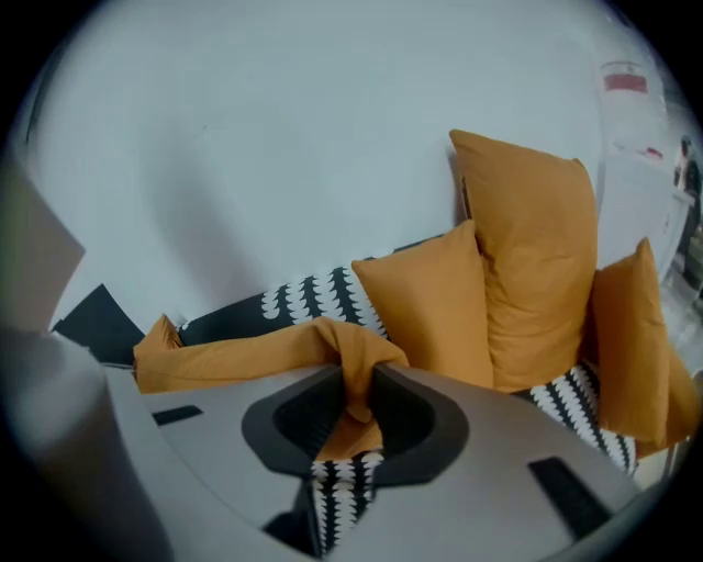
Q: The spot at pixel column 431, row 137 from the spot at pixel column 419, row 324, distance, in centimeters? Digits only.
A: 31.4
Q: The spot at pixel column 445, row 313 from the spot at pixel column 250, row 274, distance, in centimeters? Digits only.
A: 38.9
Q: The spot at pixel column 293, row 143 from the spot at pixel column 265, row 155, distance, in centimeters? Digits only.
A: 5.4
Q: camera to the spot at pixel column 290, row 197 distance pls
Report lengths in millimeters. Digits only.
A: 270
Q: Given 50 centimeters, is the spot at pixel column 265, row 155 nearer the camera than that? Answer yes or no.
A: yes
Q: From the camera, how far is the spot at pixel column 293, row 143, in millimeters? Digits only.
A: 220
